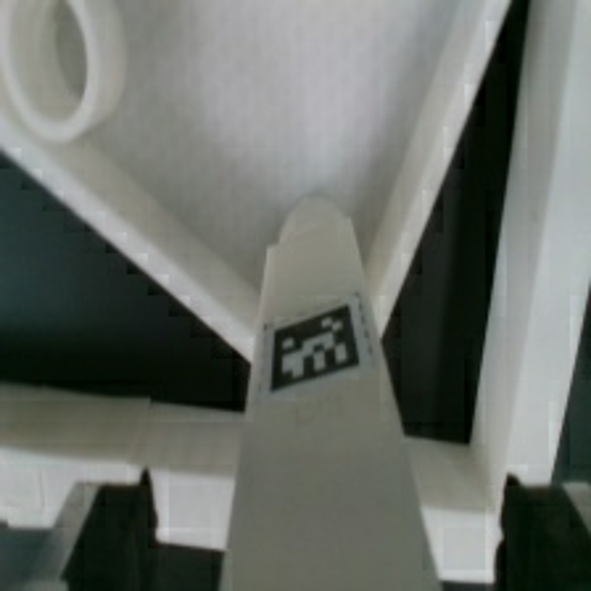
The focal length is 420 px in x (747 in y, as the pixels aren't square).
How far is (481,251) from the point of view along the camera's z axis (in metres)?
0.184

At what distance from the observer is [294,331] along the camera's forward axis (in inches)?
4.41

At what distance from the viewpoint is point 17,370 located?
0.641 feet

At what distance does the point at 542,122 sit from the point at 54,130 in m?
0.176

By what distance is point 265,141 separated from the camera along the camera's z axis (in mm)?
170

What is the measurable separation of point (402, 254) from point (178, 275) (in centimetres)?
9.0

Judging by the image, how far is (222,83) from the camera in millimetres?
166

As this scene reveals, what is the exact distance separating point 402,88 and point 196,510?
12.9cm

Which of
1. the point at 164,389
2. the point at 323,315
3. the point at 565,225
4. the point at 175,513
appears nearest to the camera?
the point at 323,315

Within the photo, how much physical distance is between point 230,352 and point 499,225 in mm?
124

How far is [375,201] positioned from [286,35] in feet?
0.173

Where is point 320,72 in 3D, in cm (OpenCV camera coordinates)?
(0.8, -4.9, 16.5)

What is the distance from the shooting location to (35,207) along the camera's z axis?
179 millimetres

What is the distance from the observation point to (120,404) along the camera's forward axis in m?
0.196

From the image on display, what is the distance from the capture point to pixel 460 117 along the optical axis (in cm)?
16.5

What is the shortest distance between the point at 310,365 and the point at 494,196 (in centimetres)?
11.6

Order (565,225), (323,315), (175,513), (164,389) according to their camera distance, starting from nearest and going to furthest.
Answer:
1. (323,315)
2. (565,225)
3. (175,513)
4. (164,389)

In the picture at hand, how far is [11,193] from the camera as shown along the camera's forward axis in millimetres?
178

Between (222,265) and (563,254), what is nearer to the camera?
(563,254)

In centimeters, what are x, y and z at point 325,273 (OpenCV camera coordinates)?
(0.8, -0.3, 12.1)

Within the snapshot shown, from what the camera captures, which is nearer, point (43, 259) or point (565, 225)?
point (565, 225)

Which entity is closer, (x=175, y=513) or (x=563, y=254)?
(x=563, y=254)

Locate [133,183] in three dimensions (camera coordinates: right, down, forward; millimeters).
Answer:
(-69, -25, 173)
